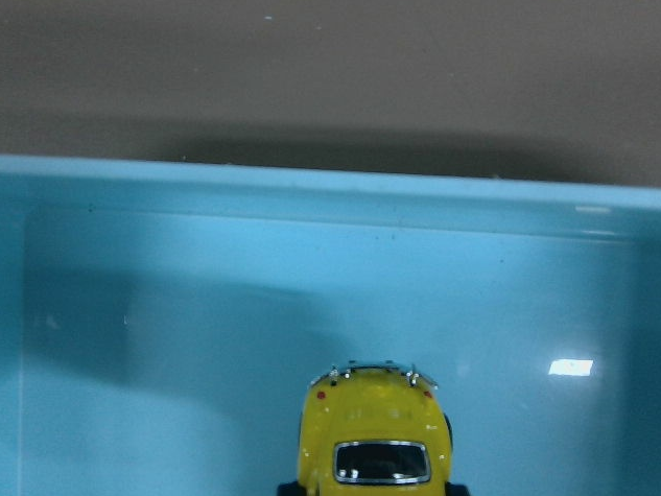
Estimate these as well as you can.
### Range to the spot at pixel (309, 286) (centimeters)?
20.5 cm

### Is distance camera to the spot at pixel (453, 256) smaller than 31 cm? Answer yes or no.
yes

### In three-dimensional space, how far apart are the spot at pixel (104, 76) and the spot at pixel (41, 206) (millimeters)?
65 mm

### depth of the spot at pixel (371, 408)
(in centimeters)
13.2 cm

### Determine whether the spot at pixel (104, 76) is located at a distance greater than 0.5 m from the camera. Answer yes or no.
no

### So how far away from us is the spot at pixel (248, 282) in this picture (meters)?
0.208 m

